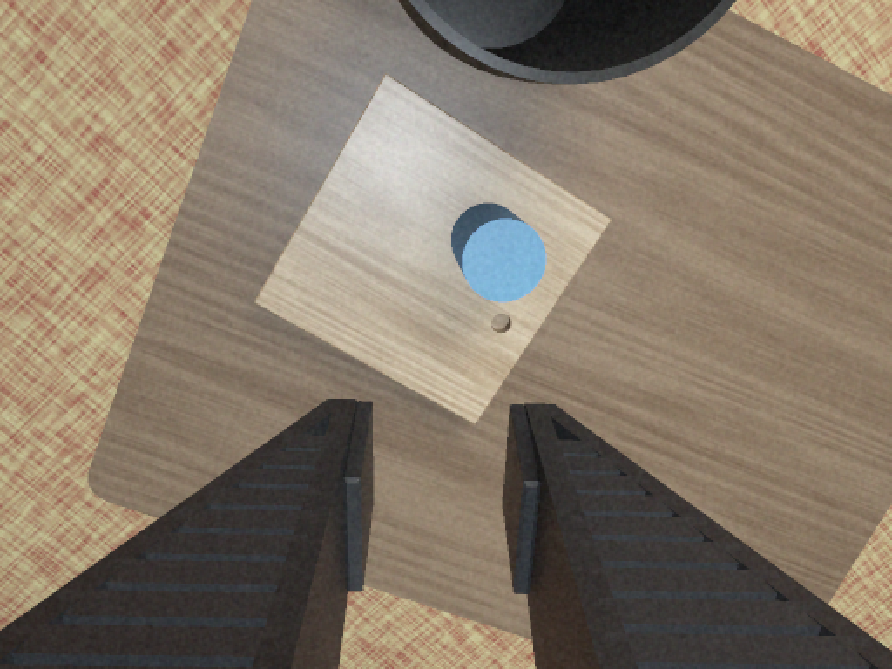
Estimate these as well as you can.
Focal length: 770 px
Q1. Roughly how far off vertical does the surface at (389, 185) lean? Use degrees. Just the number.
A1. 90

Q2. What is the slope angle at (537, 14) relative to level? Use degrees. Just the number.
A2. 0

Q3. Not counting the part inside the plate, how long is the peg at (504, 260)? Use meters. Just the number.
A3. 0.04

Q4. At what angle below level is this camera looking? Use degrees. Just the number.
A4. 73

